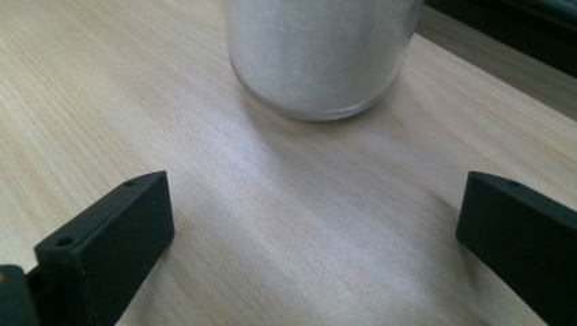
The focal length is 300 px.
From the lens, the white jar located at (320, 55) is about 11.2 cm away.
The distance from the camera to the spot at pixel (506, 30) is 17.8 cm.
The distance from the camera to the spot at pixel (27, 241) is 12.3 cm.
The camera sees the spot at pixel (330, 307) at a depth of 11.2 cm.
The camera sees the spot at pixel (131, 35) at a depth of 18.1 cm.
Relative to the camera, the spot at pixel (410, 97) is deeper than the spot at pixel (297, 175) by 2.2 cm.
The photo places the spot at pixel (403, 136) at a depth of 14.8 cm.
